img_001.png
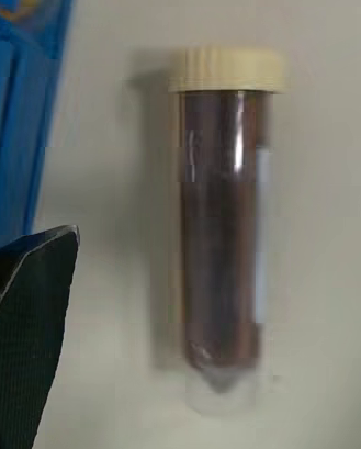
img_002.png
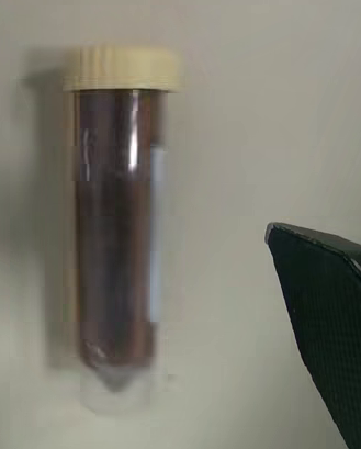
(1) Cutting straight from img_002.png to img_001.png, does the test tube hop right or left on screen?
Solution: Right.
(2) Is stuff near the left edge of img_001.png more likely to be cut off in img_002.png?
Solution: Yes.
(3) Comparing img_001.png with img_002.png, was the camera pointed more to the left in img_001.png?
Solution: Yes.
